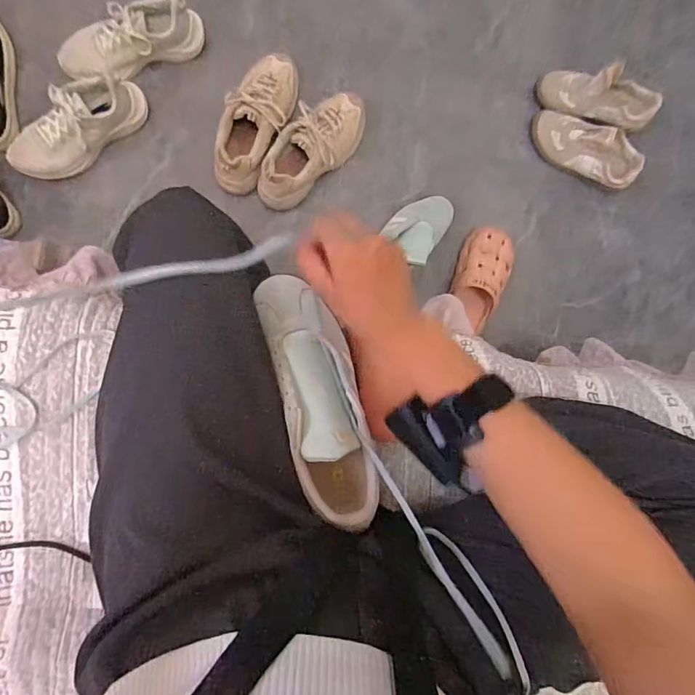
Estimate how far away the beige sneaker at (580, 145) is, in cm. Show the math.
Opposite edges: (530, 124), (642, 170)
True size across the view ≈ 23.8 cm
Size in the image = √((642 − 530)² + (170 − 124)²) = 121 px
Focal length ≈ 450 px
Distance = focal length × true size / size in the image = 450 × 23.8 / 121 = 88.5 cm
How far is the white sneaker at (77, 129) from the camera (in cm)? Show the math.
Opposite edges: (15, 169), (128, 81)
True size across the view ≈ 25.0 cm
Size in the image = √((128 − 15)² + (169 − 81)²) = 143 px
Distance = focal length × true size / size in the image = 450 × 25.0 / 143 = 78.7 cm
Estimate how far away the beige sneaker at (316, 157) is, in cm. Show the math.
Opposite edges: (348, 92), (274, 210)
True size across the view ≈ 25.8 cm
Size in the image = √((348 − 274)² + (210 − 92)²) = 139 px
Distance = focal length × true size / size in the image = 450 × 25.8 / 139 = 83.5 cm
